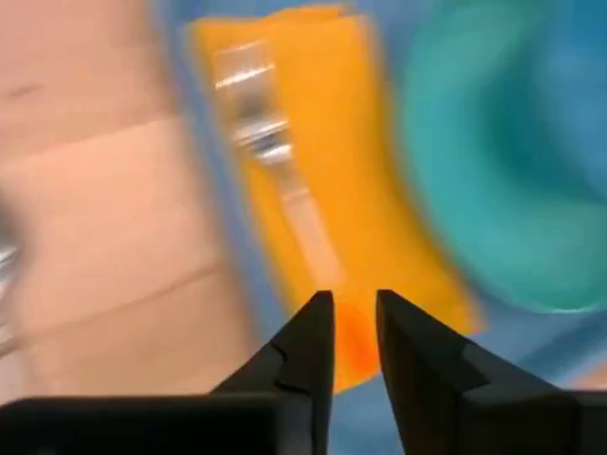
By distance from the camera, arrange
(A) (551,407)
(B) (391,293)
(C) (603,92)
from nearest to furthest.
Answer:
(A) (551,407) → (B) (391,293) → (C) (603,92)

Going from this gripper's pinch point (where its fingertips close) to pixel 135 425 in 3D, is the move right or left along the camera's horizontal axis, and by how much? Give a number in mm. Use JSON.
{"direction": "left", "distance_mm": 27}

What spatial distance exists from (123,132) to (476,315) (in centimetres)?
25.8

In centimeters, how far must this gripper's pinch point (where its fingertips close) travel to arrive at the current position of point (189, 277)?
14.2

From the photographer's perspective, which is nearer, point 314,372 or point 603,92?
point 314,372

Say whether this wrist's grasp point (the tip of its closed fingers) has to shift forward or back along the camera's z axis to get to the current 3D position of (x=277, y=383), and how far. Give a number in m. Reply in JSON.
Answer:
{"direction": "back", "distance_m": 0.048}

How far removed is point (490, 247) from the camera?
0.296 m

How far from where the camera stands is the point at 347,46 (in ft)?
0.892

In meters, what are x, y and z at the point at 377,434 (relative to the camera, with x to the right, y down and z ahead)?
(0.045, 0.126, 0.245)

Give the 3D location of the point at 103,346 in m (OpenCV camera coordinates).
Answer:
(-0.103, 0.061, 0.210)

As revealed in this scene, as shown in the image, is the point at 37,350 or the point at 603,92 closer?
the point at 37,350

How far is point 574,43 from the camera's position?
28.6cm

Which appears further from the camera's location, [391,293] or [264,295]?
[264,295]

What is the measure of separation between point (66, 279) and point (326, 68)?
0.641 ft

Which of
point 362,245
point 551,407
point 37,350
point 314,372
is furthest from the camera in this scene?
point 362,245

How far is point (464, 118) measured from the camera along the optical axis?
0.301 m

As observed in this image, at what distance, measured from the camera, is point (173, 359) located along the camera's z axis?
0.723 ft

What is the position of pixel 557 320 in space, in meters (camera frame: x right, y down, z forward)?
(0.199, 0.073, 0.314)

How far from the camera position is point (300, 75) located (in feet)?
0.846

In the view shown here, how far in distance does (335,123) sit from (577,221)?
0.219 metres

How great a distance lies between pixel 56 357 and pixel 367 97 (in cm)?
23.4

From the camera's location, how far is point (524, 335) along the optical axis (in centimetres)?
30.0

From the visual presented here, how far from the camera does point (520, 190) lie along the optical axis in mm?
310

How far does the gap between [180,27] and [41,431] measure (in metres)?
0.252

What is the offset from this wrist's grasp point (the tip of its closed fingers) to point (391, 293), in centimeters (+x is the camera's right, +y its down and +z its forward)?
(0.9, -0.3, -0.7)

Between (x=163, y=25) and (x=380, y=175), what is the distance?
6.26 inches

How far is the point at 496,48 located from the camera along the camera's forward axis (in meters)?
0.315
